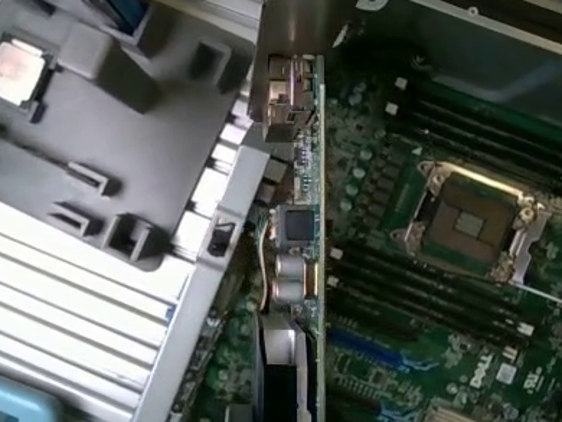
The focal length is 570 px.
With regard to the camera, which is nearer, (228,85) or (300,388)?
(300,388)

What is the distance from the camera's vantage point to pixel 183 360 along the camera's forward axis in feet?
0.961

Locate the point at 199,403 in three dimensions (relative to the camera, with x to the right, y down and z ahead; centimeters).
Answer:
(-6.4, 15.2, 44.3)

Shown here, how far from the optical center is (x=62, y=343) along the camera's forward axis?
1.537ft

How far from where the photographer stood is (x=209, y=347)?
365 mm

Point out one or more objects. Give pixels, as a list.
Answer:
- gpu [288, 236]

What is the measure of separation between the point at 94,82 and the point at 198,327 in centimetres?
15.9

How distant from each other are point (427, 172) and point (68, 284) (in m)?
0.306

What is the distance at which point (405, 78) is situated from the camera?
16.78 inches

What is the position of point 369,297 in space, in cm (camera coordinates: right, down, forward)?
(6.7, 6.6, 43.7)

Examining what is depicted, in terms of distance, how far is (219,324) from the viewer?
377mm

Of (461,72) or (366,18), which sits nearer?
(366,18)

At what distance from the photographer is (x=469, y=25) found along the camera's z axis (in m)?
0.297

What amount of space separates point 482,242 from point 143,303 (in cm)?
27.2

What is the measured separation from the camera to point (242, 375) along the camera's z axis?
441mm

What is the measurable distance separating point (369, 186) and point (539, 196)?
125mm

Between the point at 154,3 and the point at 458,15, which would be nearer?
the point at 458,15

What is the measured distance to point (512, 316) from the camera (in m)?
0.435
